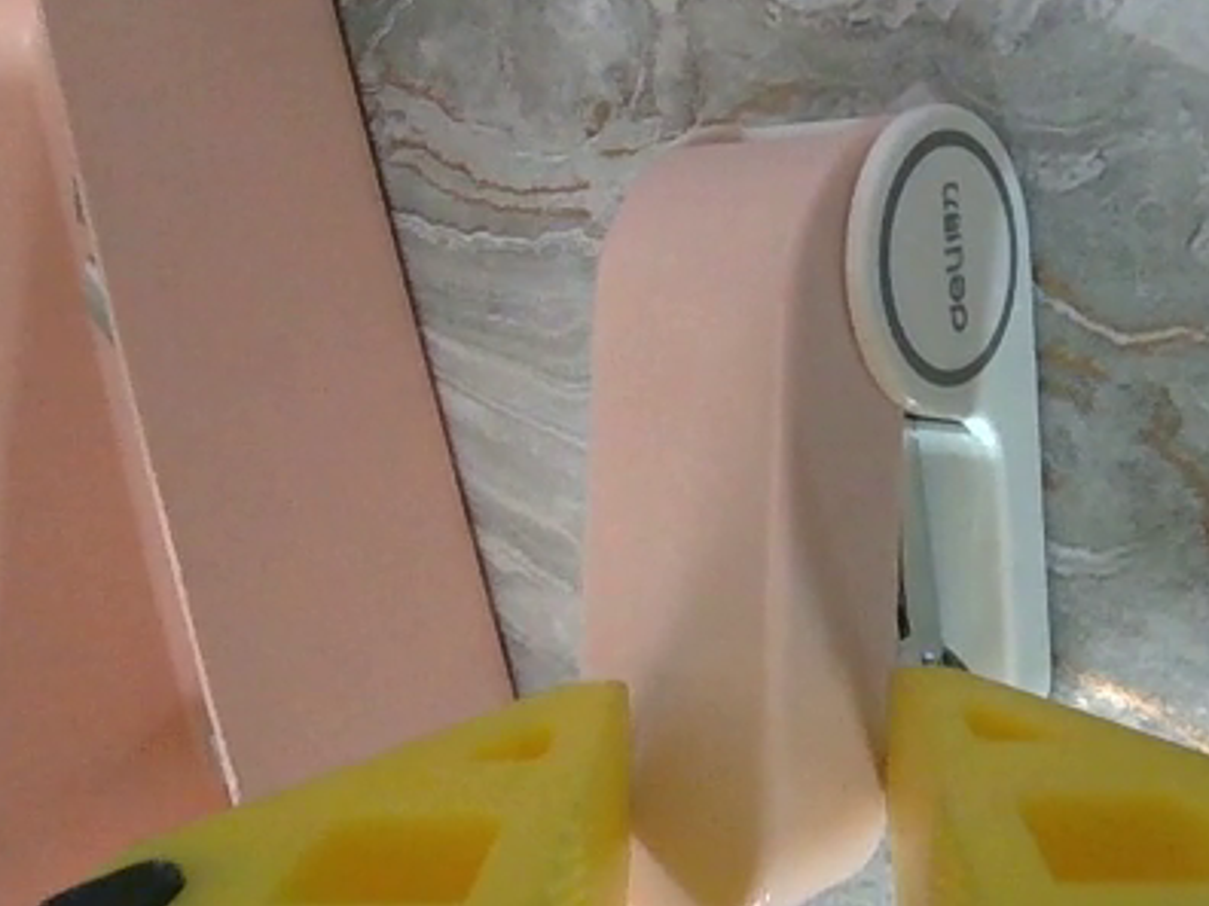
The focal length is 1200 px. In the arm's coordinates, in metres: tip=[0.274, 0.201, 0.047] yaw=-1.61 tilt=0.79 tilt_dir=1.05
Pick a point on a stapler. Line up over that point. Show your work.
Stapler: pixel (731, 465)
Where the gripper would land: (762, 730)
Gap right in the image ≈ 0.001 m
Gap up in the image ≈ 0.023 m
Image right, in the arm's axes = (cos(yaw), sin(yaw)) = (cos(-1.61), sin(-1.61)) = (-0.039, -0.999)
Image up, in the arm's axes = (-sin(yaw), cos(yaw)) = (0.999, -0.039)
Move = gap right · image right + gap up · image up = 0.001 · (-0.039, -0.999) + 0.023 · (0.999, -0.039) = (0.023, -0.002) m
New position = tip + move = (0.274, 0.201) + (0.023, -0.002) = (0.297, 0.199) m
Distance to move = √(0.023² + (-0.002)²) = 0.023 m
Lined up already (within 0.02 m)? 0.023 ≥ 0.02, so no
